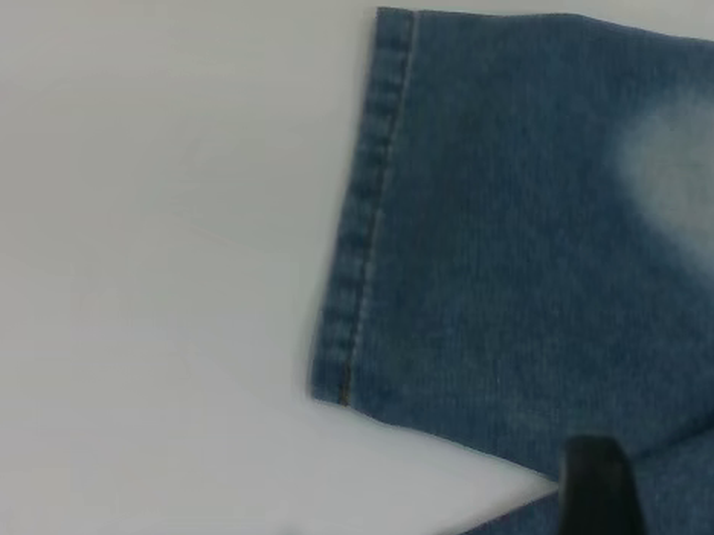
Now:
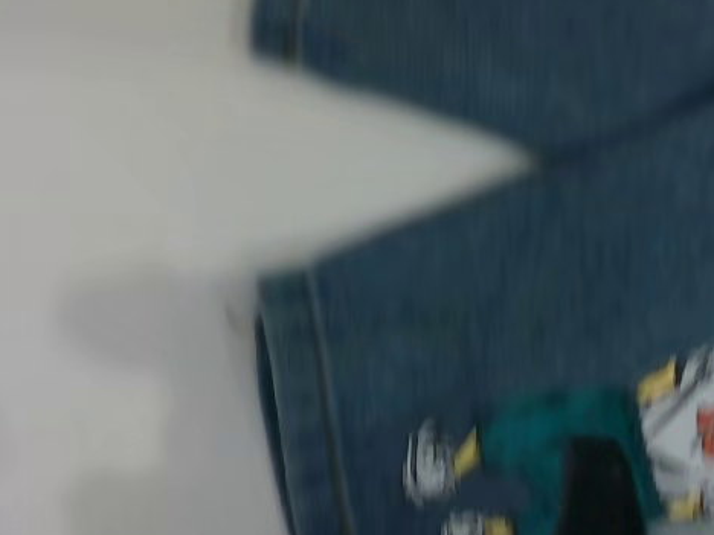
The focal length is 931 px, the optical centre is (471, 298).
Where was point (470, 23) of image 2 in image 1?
[498, 364]
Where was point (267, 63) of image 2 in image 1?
[322, 405]
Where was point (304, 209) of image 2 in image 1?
[349, 534]
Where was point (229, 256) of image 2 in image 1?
out of view
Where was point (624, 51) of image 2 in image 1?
[634, 384]
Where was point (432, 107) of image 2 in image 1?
[465, 437]
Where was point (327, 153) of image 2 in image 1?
[371, 481]
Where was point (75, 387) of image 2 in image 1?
out of view
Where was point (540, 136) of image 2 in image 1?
[562, 462]
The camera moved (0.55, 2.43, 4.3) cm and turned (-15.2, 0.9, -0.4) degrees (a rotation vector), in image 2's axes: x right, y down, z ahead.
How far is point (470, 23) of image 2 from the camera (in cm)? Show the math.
Same point in image 1: (498, 364)
Lens distortion: small
Without the rotation = (498, 364) rotated by (15.2, -0.9, 0.4) degrees = (484, 115)
Disparity in y = 115 - 23 = 92 px
Pixels from centre = 115 - 298 = -183 px
Depth = (focal length * move down - pixels from centre * move ahead) / disparity = (931 * 2.43 - (-183) * 4.3) / 92 = (2262.33 - (-786.9)) / 92 = 3049.23 / 92 = 33.1 cm
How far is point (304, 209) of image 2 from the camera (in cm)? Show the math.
Same point in image 1: (349, 534)
Lens distortion: small
Without the rotation = (349, 534) rotated by (15.2, -0.9, 0.4) degrees = (337, 281)
Disparity in y = 281 - 209 = 72 px
Pixels from centre = 281 - 298 = -17 px
Depth = (focal length * move down - pixels from centre * move ahead) / disparity = (931 * 2.43 - (-17) * 4.3) / 72 = (2262.33 - (-73.1)) / 72 = 2335.43 / 72 = 32.4 cm
